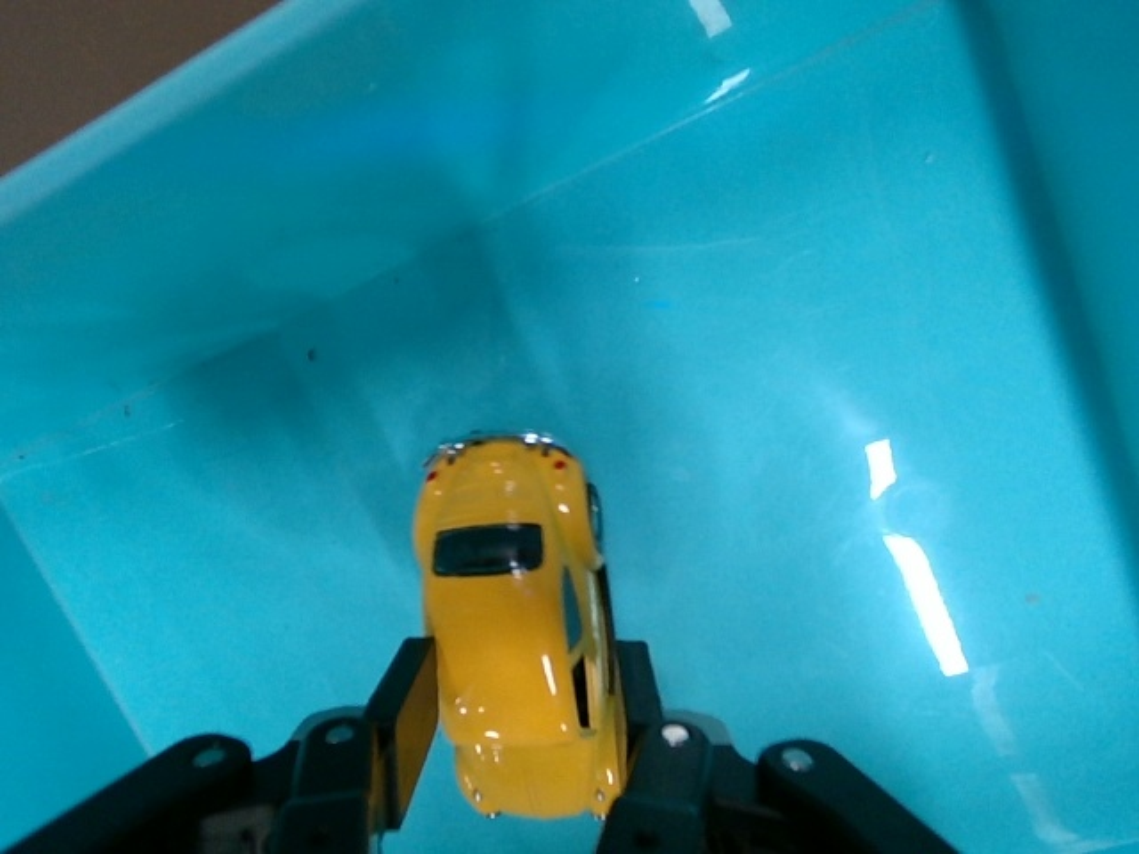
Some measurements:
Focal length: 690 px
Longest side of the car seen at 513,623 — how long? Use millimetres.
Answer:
Somewhere around 85 millimetres.
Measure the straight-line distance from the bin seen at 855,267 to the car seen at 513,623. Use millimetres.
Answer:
~115 millimetres
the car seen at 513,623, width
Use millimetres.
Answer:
Just about 39 millimetres.
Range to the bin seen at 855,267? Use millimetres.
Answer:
164 millimetres or so.
